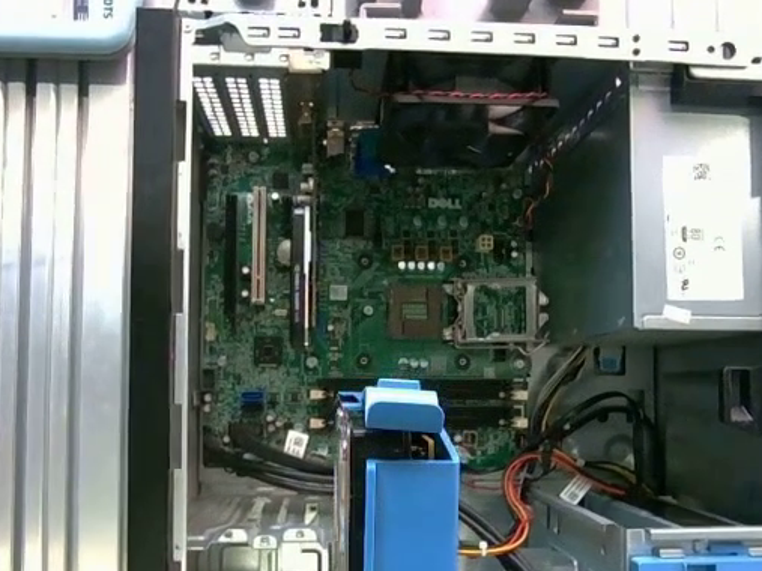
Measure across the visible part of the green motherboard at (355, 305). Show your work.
Actual size ≈ 24.5 cm
Edge pixels: (205, 293), (539, 320)
Size in the image = √((539 - 205)² + (320 - 293)²) = 335 px
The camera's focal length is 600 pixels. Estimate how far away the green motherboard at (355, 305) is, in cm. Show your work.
Depth = focal length · actual size / size in the image = 600 · 24.5 / 335 = 43.9 cm
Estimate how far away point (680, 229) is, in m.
0.317
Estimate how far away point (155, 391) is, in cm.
28.4
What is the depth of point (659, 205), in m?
0.317
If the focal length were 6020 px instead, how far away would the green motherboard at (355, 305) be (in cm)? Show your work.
Depth = focal length · actual size / size in the image = 6020 · 24.5 / 335 = 440.3 cm
